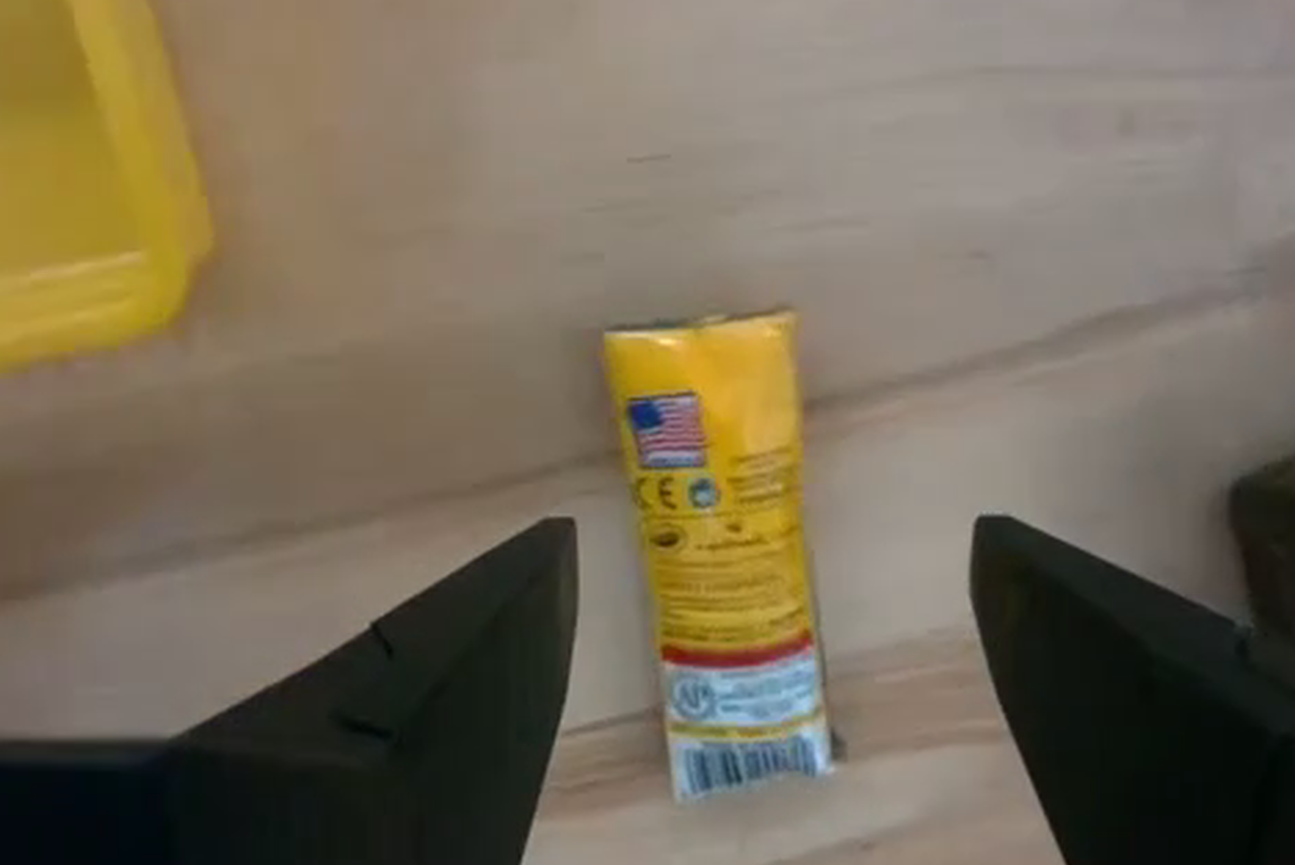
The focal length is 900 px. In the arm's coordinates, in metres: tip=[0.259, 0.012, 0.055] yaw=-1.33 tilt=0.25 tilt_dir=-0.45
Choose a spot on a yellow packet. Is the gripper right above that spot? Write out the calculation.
Yellow packet: at (716, 551)
Going straight down, the gripper lands at: (711, 453)
Offset right in the image ≈ 0.001 m
Offset up in the image ≈ -0.018 m
Image right, in the arm's axes = (cos(yaw), sin(yaw)) = (cos(-1.33), sin(-1.33)) = (0.238, -0.971)
Image up, in the arm's axes = (-sin(yaw), cos(yaw)) = (0.971, 0.238)
Move = offset right · image right + offset up · image up = 0.001 · (0.238, -0.971) + (-0.018) · (0.971, 0.238) = (-0.017, -0.005) m
New position = tip + move = (0.259, 0.012) + (-0.017, -0.005) = (0.242, 0.007) m
Distance to move = √((-0.017)² + (-0.005)²) = 0.018 m
Lined up (within 0.02 m)? 0.018 < 0.02, so yes
